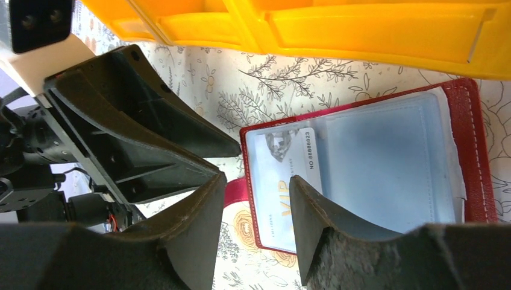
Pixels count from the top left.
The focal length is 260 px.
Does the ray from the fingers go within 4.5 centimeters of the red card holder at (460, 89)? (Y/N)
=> N
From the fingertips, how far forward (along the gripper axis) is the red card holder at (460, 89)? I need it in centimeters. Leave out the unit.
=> 1.5
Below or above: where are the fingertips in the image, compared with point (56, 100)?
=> below
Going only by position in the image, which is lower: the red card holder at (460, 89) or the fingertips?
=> the fingertips
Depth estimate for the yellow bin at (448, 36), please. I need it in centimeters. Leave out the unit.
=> 9.4
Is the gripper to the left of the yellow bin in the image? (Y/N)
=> Y
